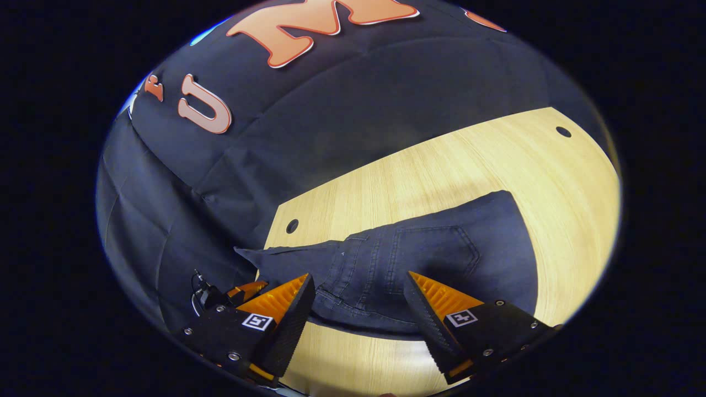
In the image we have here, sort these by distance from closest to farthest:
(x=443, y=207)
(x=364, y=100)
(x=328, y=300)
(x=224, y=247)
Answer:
(x=328, y=300) → (x=443, y=207) → (x=364, y=100) → (x=224, y=247)

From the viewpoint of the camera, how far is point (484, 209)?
21.2 centimetres

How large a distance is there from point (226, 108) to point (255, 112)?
0.103 m

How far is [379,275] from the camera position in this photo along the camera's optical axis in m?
0.233

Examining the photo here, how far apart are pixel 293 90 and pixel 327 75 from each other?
0.302ft

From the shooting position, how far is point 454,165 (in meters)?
0.333

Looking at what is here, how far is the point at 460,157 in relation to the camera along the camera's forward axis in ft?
1.102

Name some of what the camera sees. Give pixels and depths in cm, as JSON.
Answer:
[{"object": "table", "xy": [440, 170], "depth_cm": 34.2}, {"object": "jeans", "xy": [429, 265], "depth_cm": 20.1}]

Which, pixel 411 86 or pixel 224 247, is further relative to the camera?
pixel 224 247

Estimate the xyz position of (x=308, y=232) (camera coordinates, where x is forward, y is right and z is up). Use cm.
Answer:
(46.1, -12.4, -9.2)

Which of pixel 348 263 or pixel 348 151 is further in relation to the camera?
pixel 348 151

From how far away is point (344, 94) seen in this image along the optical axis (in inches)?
13.70

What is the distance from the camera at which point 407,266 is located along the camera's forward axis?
219 millimetres

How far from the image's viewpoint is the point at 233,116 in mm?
365

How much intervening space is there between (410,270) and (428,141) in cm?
38.3

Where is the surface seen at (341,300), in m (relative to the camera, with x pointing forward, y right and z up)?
(0.232, -0.020, -0.169)

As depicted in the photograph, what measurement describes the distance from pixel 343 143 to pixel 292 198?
0.380 metres

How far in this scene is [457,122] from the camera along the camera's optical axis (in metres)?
0.379
